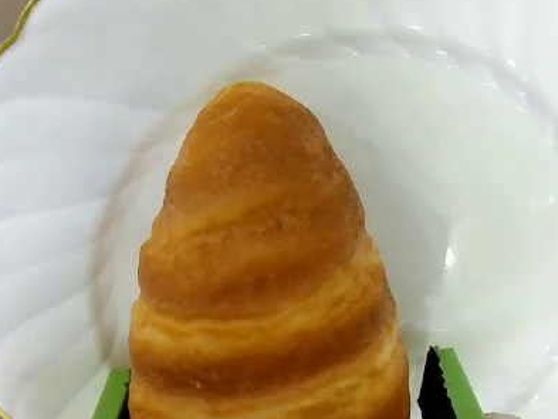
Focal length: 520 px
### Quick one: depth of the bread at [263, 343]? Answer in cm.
9.9 centimeters

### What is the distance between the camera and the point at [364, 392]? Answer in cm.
10.2 centimeters

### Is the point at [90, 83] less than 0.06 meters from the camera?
Nope

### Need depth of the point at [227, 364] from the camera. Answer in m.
0.099 meters

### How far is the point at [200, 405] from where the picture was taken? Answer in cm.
10.1 centimeters

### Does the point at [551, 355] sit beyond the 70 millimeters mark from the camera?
Yep

